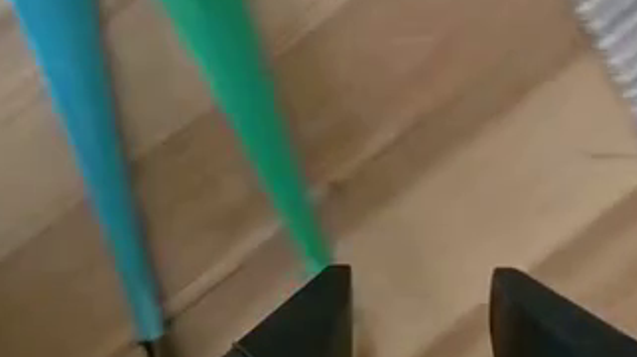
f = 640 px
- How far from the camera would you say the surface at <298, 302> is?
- About 8.9 cm
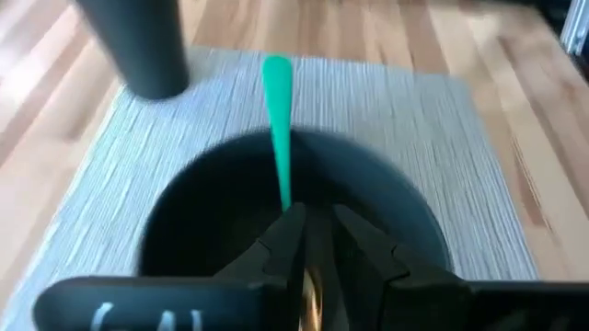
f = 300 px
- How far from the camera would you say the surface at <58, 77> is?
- About 28.5 cm
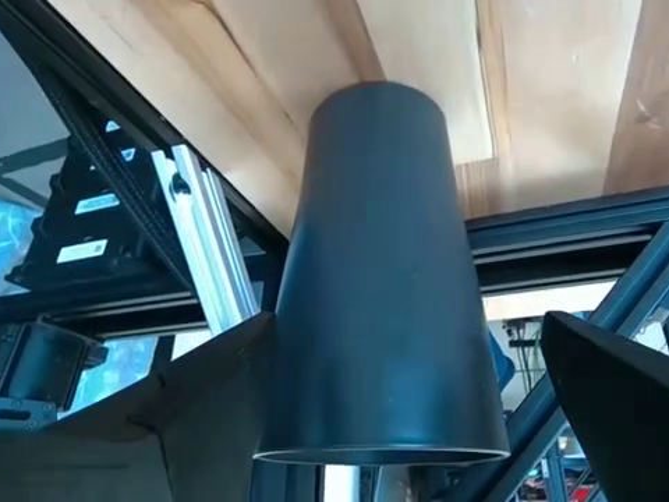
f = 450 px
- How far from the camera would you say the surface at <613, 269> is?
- About 24.3 cm
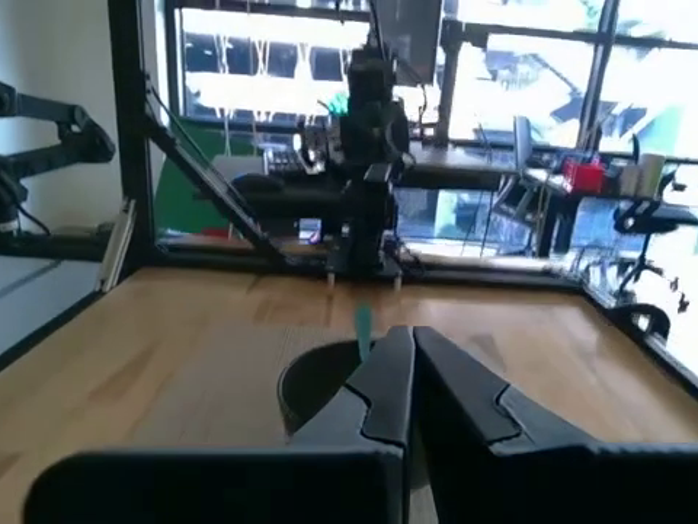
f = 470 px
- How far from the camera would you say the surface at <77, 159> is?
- About 92.1 cm
